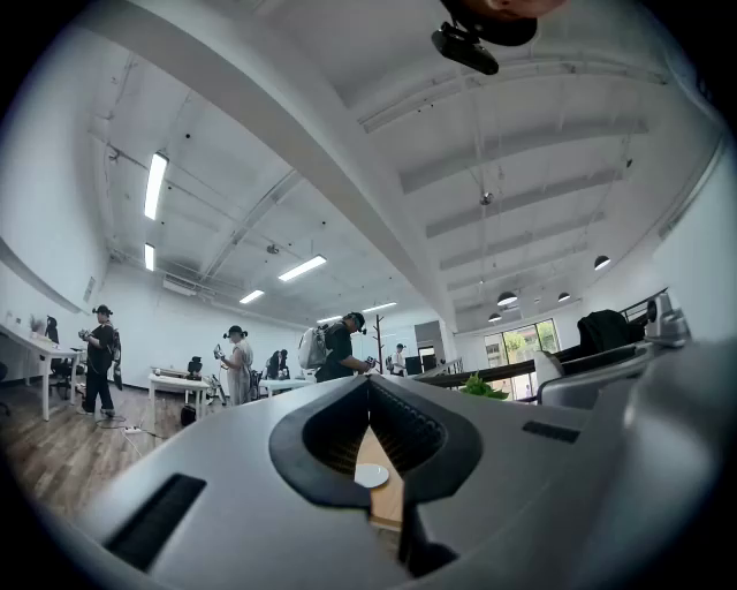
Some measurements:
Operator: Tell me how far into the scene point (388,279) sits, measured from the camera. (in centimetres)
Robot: 538.9
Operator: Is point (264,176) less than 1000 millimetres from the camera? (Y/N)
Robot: N
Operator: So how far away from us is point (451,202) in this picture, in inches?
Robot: 111.3
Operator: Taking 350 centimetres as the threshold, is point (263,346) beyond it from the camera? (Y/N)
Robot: Y
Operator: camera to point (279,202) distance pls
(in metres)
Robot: 2.292
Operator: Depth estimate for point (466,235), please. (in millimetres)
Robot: 3635
